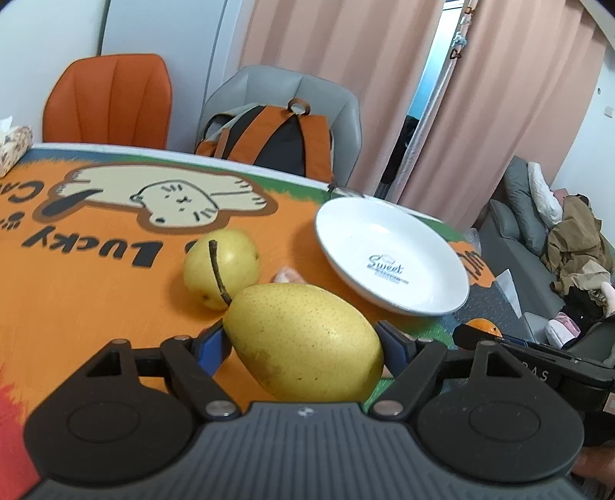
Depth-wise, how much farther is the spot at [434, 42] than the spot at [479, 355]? 1079 millimetres
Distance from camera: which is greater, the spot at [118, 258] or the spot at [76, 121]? The spot at [76, 121]
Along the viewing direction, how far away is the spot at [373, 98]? 1323 millimetres
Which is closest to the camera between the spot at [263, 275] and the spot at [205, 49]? The spot at [263, 275]
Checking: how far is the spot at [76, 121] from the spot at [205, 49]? 513 millimetres
